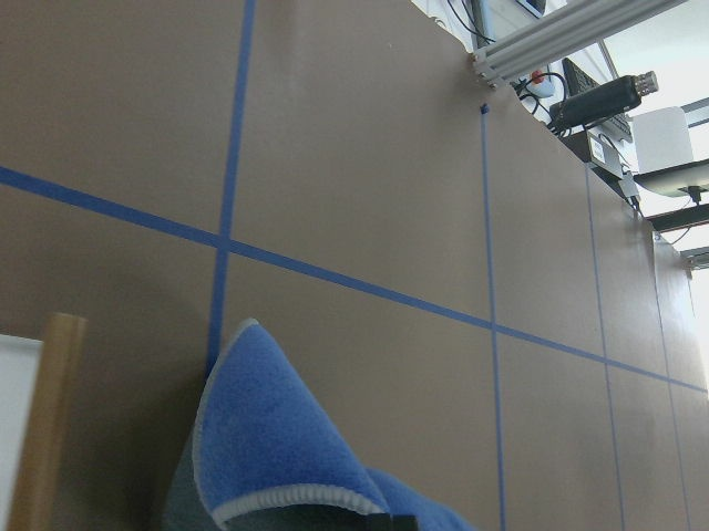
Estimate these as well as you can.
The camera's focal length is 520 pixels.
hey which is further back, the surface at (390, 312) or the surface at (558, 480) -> The surface at (558, 480), I'd say.
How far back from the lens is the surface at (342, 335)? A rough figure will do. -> 0.47 m.
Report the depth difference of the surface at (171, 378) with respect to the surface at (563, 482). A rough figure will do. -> Close to -0.39 m.
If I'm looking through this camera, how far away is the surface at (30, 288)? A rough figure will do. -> The surface at (30, 288) sits about 0.30 m away.
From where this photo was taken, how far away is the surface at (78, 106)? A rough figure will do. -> About 0.34 m.
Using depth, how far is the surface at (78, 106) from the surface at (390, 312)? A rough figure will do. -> Roughly 0.33 m in a straight line.
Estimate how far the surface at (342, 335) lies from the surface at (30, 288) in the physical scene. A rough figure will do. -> About 0.25 m apart.
